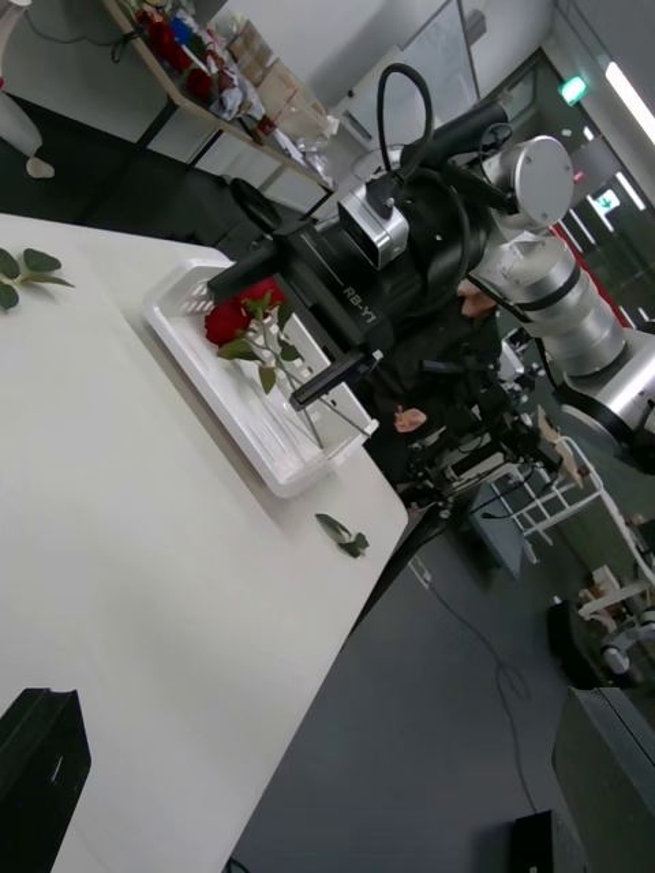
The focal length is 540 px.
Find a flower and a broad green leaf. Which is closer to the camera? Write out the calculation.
Flower: at (224, 322), depth ~ 88.2 cm
Broad green leaf: at (34, 262), depth ~ 67.1 cm
Comparison: 67.1 < 88.2
Closer: broad green leaf
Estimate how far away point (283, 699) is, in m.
0.60
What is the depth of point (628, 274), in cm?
466.6
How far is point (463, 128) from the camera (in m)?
0.38
